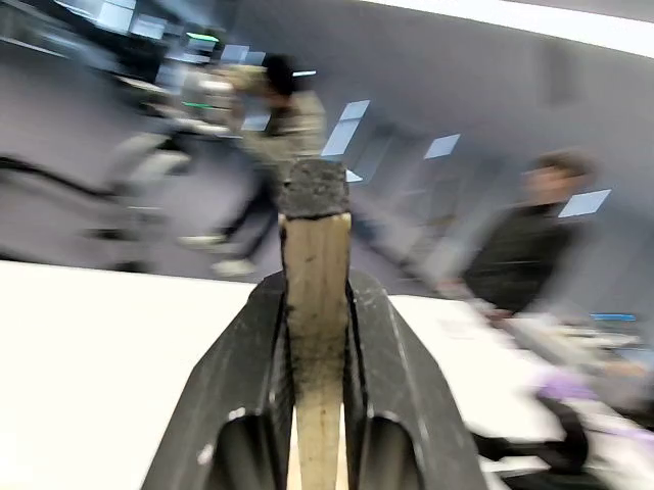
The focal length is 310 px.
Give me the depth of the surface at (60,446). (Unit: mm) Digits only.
236
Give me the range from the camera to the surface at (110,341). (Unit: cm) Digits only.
33.8
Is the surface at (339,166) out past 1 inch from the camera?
yes
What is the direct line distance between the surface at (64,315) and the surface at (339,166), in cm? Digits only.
39.4
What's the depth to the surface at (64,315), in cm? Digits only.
33.3
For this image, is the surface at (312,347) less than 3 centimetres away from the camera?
no
